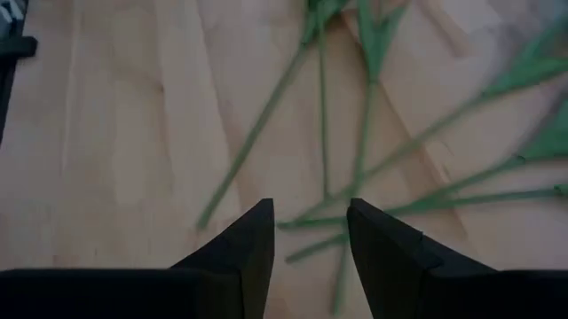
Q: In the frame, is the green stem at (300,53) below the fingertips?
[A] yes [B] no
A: B
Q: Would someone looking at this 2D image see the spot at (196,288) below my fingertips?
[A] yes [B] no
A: A
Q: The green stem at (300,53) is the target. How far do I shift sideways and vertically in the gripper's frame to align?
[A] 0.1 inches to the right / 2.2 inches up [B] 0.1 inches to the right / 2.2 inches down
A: A
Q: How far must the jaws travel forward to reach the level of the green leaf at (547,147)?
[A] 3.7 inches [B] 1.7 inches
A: A
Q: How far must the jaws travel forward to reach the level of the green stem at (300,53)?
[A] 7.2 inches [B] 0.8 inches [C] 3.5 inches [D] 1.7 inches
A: A
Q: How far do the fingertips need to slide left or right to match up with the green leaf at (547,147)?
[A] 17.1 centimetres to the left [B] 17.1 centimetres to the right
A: B
